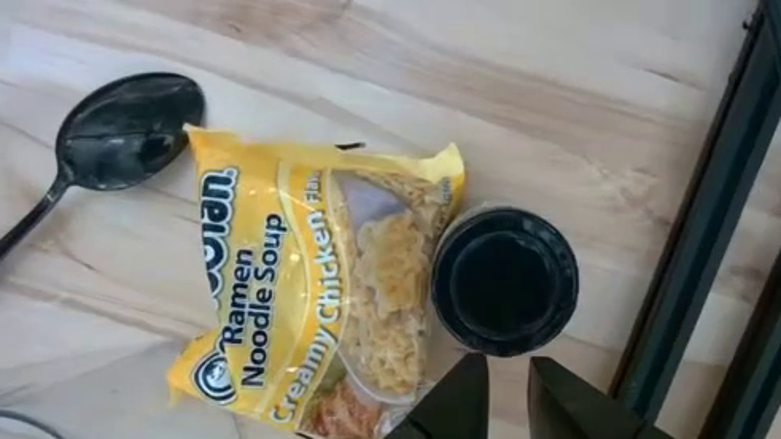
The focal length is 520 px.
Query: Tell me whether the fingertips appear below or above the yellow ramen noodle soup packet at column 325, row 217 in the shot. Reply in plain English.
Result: In the shot, the fingertips are below the yellow ramen noodle soup packet at column 325, row 217.
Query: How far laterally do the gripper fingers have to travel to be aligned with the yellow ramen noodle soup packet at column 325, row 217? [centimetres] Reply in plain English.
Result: The horizontal offset in the image from the tool tip to the yellow ramen noodle soup packet is 6.6 centimetres left.
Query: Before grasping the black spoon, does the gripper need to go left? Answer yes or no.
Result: yes
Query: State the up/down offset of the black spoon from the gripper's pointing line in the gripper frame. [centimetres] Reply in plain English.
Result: The TCP, moving up or down in the tool frame to center on the black spoon, needs to go 3.6 centimetres up.
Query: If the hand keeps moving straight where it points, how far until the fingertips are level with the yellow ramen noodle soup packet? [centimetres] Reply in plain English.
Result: To be level with the yellow ramen noodle soup packet, the gripper must still advance 11.2 centimetres.
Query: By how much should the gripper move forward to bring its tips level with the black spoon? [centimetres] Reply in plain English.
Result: The forward offset of the black spoon from the gripper's fingertips along the approach axis is 14.6 centimetres.
